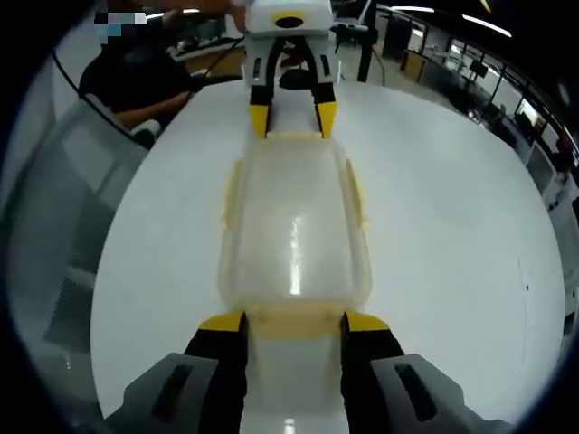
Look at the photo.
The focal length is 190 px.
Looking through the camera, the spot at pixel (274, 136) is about 21 cm away.
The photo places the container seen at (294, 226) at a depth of 15 cm.
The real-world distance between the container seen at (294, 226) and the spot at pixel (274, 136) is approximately 12 cm.
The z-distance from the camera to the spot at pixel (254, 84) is 16 cm.
